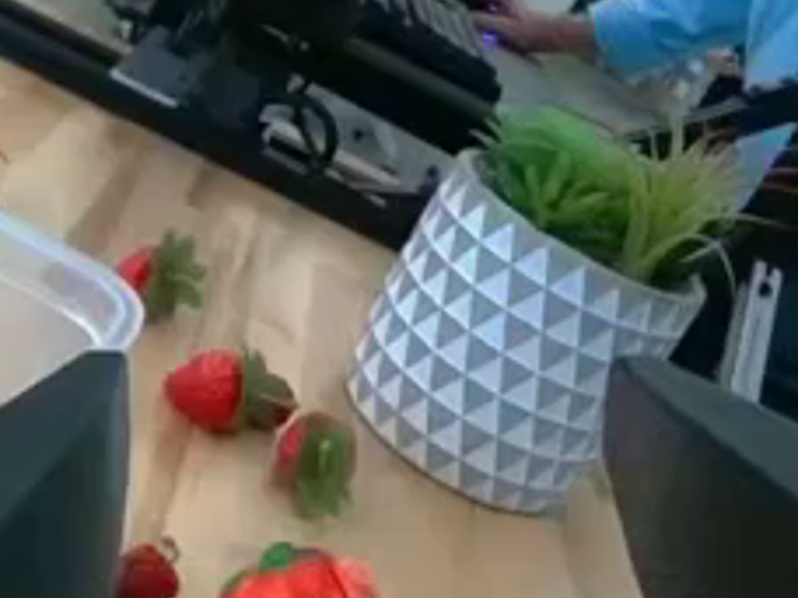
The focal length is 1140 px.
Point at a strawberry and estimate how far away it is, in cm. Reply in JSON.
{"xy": [225, 389], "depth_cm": 45.5}
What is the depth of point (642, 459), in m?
0.10
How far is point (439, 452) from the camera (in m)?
0.50
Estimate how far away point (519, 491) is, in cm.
50.6
